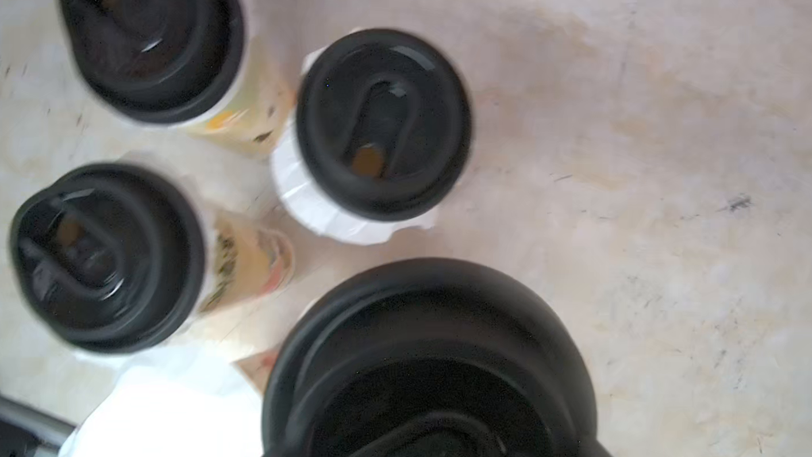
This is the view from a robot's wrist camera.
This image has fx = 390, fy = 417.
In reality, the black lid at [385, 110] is 8.4 cm wide.
